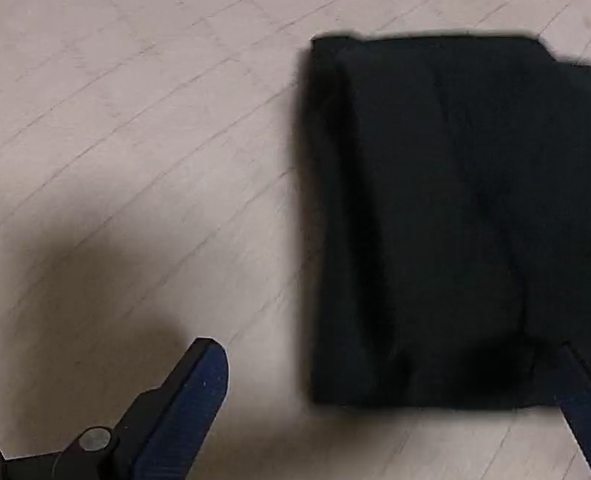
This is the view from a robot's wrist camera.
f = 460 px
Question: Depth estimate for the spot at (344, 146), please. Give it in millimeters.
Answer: 163mm

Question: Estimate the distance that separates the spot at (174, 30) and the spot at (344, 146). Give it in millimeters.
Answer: 129mm

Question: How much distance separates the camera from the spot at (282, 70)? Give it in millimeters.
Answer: 216mm

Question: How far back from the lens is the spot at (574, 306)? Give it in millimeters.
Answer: 110mm

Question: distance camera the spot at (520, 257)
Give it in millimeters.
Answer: 119mm

